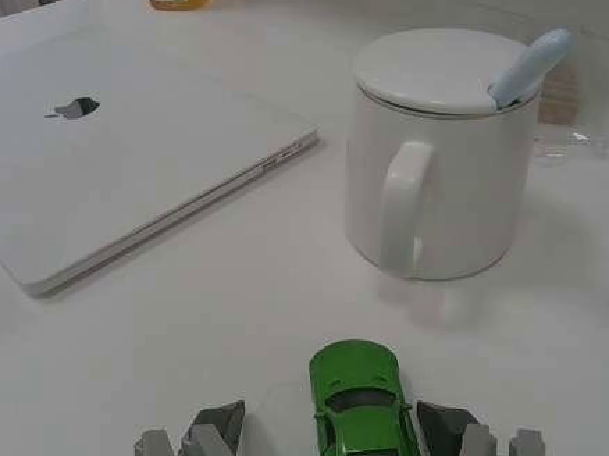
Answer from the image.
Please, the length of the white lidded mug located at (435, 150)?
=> 11.9 cm.
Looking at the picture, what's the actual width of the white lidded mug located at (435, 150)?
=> 8.3 cm.
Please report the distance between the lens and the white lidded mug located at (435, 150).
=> 22.4 cm.
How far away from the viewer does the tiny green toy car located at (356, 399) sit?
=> 21.0 cm.
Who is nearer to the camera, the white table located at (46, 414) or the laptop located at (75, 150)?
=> The white table.
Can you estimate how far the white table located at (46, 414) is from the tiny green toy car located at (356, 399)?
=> 13.3 cm.
